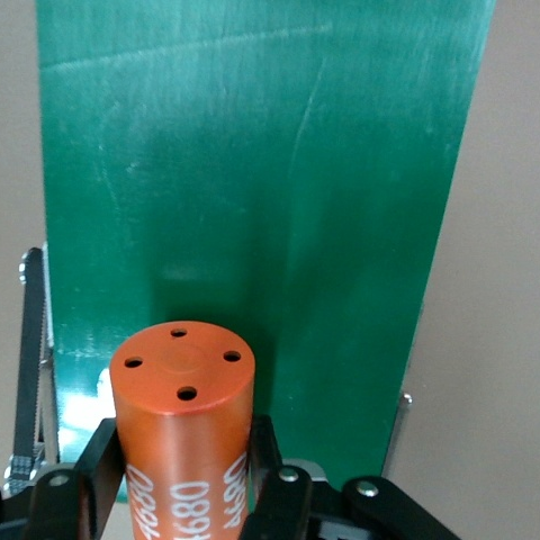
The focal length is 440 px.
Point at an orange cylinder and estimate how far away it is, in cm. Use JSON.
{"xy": [181, 376], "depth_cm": 12.9}
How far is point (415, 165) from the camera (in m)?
0.15
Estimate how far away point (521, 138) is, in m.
0.21
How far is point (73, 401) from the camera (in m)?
0.19
